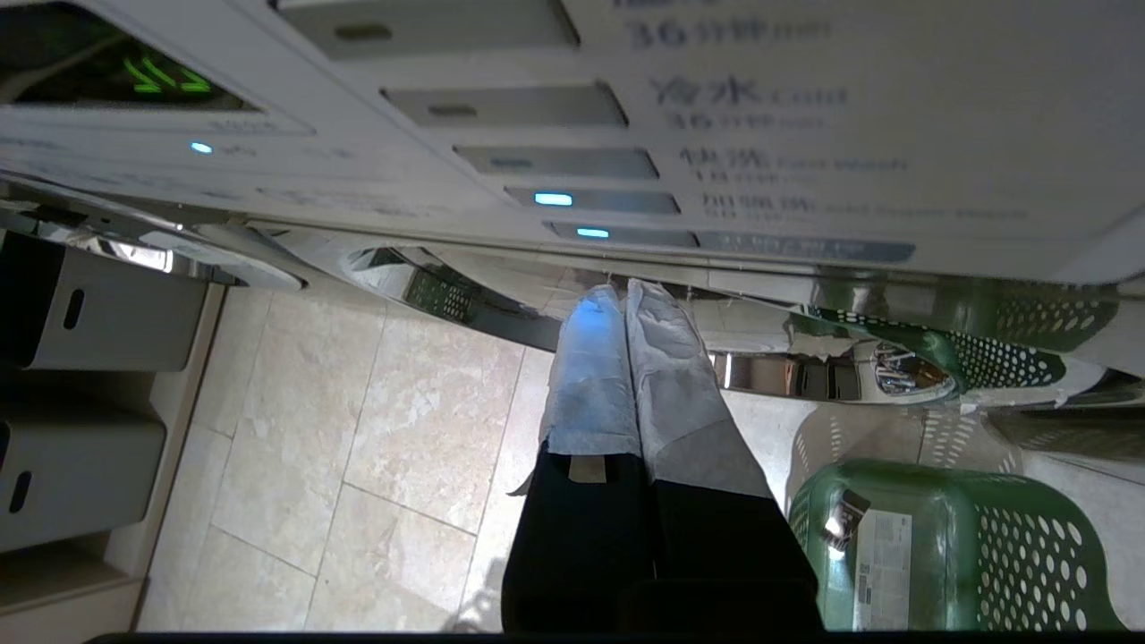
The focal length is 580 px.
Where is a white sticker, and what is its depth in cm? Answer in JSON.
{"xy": [884, 526], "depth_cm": 85.1}
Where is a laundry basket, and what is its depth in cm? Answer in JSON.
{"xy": [971, 555], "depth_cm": 77.8}
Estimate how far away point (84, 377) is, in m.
1.37
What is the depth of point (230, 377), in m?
1.39
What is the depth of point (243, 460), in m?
1.33
